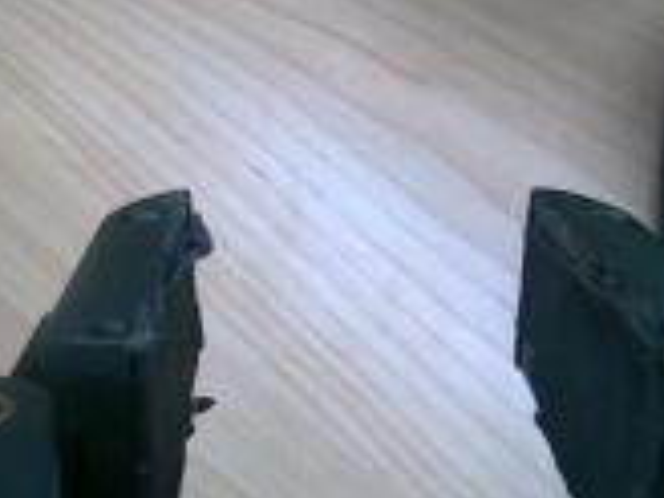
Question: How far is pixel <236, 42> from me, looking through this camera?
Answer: 25.8 cm

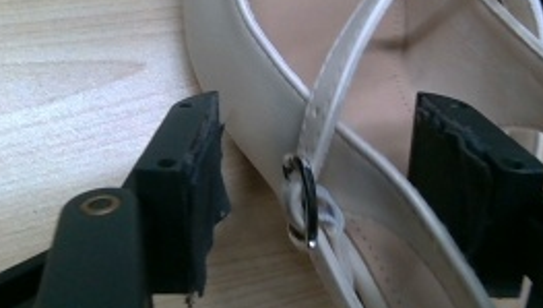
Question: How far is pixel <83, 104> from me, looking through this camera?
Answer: 13.2 cm

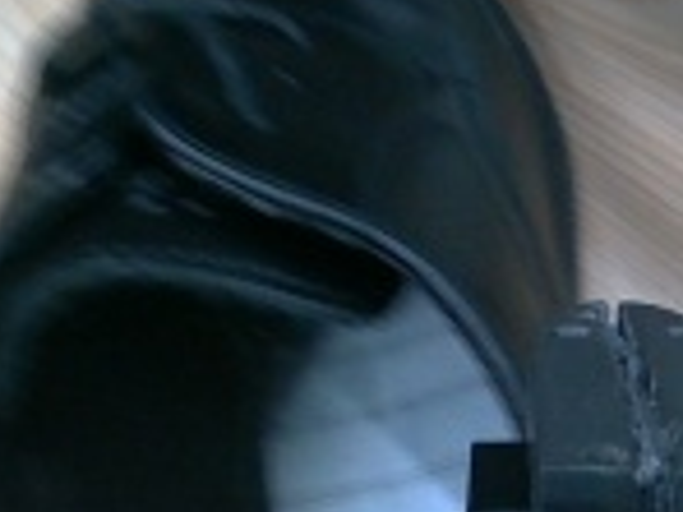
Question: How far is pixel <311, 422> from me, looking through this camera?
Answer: 20.7 cm

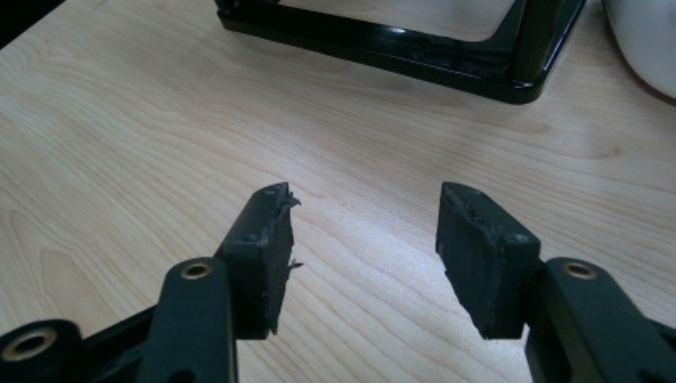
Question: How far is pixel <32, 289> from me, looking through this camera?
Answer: 21.8 cm

